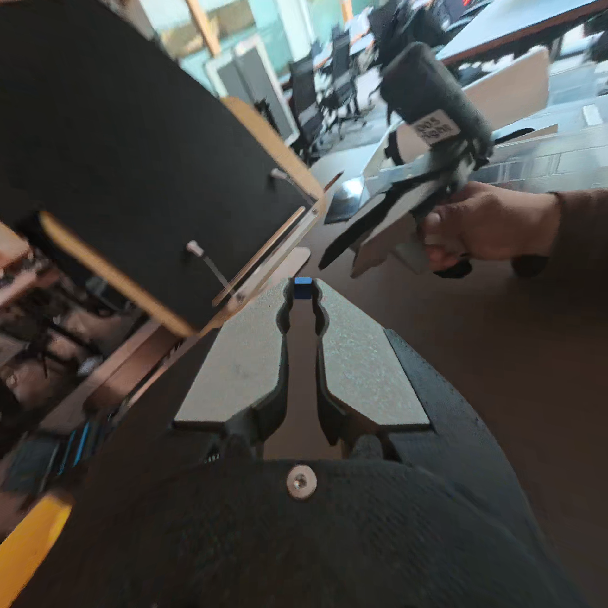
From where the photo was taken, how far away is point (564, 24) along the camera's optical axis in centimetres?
104.5

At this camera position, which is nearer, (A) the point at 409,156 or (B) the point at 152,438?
(B) the point at 152,438

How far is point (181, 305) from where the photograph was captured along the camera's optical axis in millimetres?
309

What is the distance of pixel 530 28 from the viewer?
1.06 meters

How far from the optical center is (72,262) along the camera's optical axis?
1364 mm

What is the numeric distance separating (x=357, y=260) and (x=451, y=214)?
0.10m

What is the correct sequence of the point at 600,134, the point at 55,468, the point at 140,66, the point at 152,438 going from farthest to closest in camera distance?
1. the point at 140,66
2. the point at 55,468
3. the point at 600,134
4. the point at 152,438

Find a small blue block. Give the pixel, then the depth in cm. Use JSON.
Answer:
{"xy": [302, 288], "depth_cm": 13.8}

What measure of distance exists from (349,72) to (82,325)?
4450mm

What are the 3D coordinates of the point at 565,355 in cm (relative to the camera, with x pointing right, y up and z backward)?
(23.2, -4.6, -22.7)

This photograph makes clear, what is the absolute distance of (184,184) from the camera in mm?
341

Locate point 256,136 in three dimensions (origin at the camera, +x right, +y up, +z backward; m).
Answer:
(-0.077, 0.268, -0.408)

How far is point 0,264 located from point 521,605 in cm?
494.3

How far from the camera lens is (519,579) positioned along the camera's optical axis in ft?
0.13

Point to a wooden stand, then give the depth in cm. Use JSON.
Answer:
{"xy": [148, 158], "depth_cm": 32.9}

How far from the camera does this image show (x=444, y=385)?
2.91 inches

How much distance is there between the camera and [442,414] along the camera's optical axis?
2.61 inches

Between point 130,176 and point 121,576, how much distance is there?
387 millimetres

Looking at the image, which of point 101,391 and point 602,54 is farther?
point 602,54
